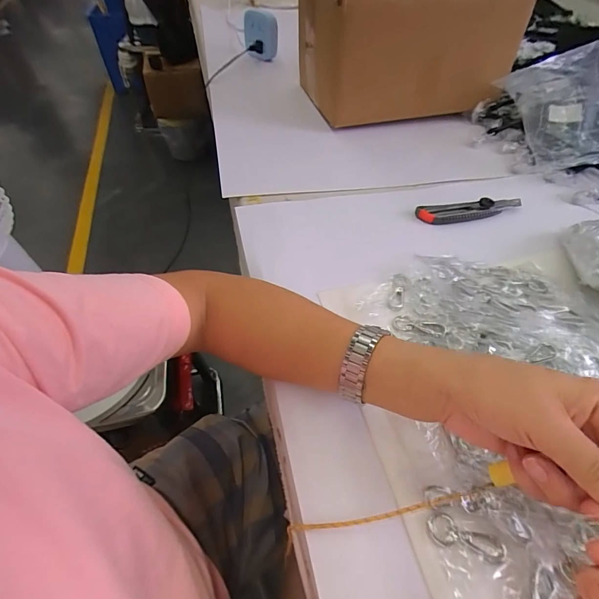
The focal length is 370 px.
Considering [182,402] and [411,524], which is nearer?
[411,524]

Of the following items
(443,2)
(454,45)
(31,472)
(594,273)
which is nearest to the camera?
(31,472)

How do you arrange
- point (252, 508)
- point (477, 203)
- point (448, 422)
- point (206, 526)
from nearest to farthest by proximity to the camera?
point (448, 422) → point (206, 526) → point (252, 508) → point (477, 203)

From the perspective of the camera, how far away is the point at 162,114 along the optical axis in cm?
177.8

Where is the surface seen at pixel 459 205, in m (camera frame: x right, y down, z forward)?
(0.246, -0.144, 0.561)

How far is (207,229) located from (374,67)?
4.005ft

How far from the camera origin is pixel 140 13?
6.013 ft

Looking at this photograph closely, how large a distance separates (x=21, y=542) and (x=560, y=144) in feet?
2.499

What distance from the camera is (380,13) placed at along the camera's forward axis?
0.697 metres

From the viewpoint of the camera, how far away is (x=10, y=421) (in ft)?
0.624

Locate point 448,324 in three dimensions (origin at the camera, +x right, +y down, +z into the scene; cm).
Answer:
(16.3, 2.8, 40.1)

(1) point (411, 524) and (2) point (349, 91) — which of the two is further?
(2) point (349, 91)

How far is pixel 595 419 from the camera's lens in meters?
0.227

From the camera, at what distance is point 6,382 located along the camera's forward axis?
0.637 feet

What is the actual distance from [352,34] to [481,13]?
10.44 inches

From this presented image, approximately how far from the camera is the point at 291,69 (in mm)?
851

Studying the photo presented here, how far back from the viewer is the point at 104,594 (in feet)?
0.709

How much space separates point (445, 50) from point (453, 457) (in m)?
0.924

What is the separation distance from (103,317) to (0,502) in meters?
0.122

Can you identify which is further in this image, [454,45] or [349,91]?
[349,91]

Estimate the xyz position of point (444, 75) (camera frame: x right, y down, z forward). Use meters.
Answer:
(0.371, -0.571, 0.933)

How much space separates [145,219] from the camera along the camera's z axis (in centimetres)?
195.4

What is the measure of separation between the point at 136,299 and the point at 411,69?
39.03 inches
